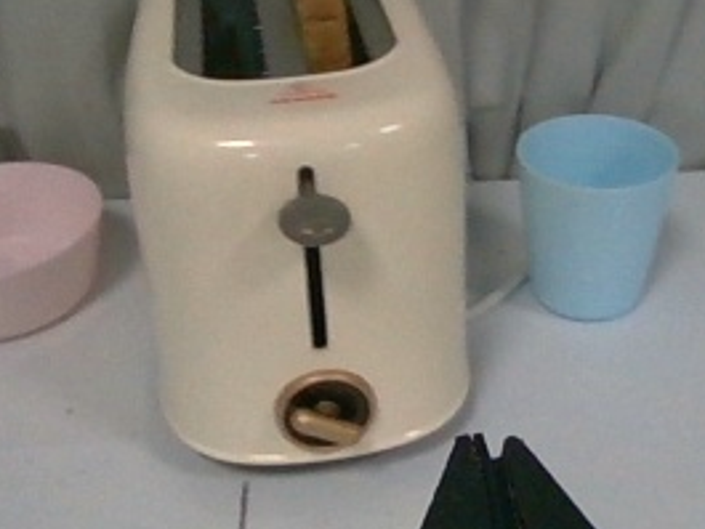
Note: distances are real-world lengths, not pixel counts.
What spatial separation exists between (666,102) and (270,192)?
327 mm

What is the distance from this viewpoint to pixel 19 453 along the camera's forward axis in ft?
1.526

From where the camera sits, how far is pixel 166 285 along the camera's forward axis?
1.323ft

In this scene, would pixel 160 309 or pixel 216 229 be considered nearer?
pixel 216 229

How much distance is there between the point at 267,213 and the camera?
1.222 feet

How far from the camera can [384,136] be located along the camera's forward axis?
1.220 feet

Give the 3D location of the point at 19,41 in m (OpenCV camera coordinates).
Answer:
(-0.175, -0.118, 0.555)

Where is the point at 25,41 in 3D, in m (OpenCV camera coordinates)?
(-0.172, -0.118, 0.555)

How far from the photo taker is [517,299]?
551 mm

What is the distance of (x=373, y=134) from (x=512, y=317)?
19.6cm

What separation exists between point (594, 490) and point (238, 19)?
0.250m

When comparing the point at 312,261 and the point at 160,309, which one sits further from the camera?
the point at 160,309

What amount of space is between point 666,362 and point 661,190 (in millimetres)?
84

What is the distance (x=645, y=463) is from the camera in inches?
17.69

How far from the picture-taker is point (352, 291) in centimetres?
39.3

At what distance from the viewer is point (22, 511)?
436 mm

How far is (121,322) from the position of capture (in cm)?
54.4

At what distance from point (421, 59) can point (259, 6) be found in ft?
0.330

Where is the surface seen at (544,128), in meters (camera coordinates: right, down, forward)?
(0.097, -0.069, 0.533)

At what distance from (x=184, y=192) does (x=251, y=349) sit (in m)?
0.067
